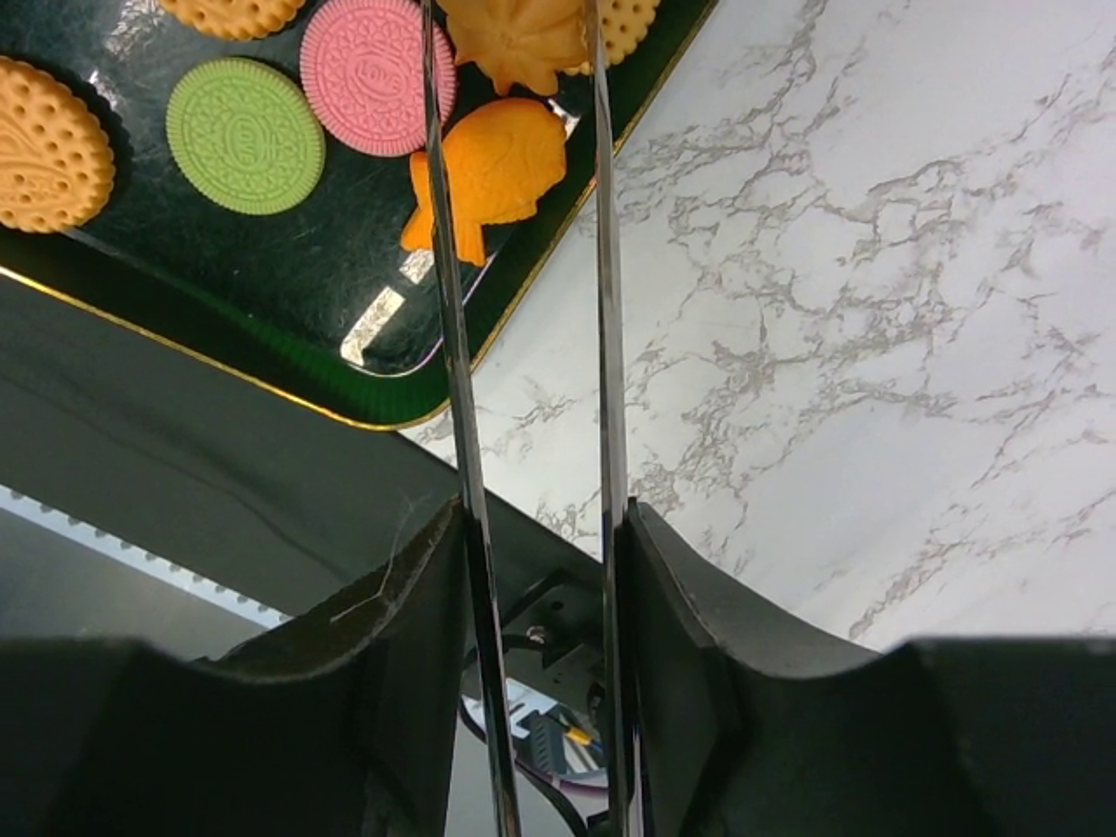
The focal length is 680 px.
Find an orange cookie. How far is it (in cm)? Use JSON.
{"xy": [56, 156], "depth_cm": 19.5}
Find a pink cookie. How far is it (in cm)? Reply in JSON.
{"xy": [361, 44], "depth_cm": 19.1}
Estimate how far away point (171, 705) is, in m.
0.038
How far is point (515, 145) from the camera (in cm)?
20.1
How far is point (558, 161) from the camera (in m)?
0.207
